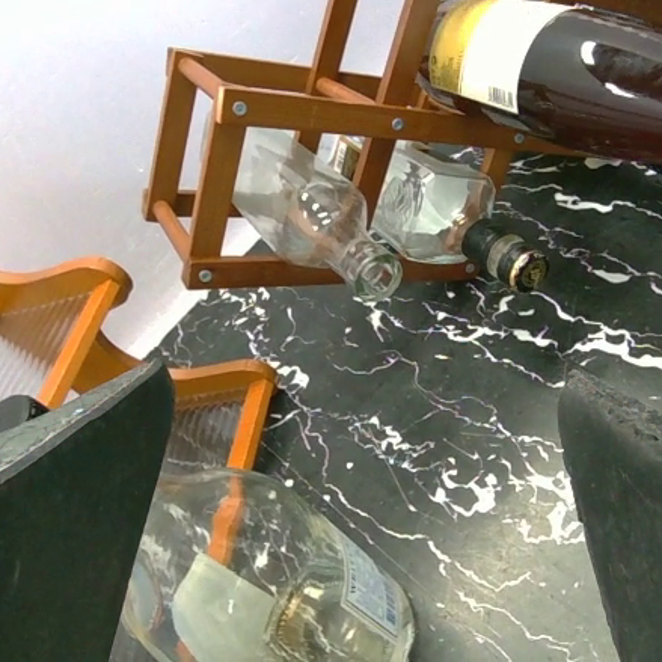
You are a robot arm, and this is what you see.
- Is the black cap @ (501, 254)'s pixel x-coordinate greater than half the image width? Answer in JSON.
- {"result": "yes"}
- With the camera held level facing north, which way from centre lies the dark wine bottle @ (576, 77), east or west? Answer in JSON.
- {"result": "east"}
